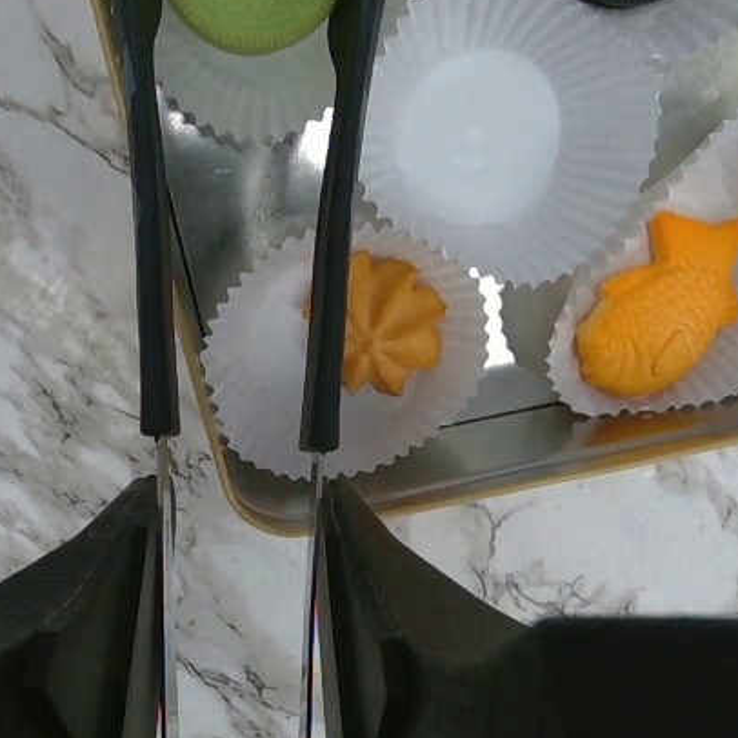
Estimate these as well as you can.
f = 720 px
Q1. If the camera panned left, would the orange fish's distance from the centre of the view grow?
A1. Yes.

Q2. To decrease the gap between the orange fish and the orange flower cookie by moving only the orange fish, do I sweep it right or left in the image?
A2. Left.

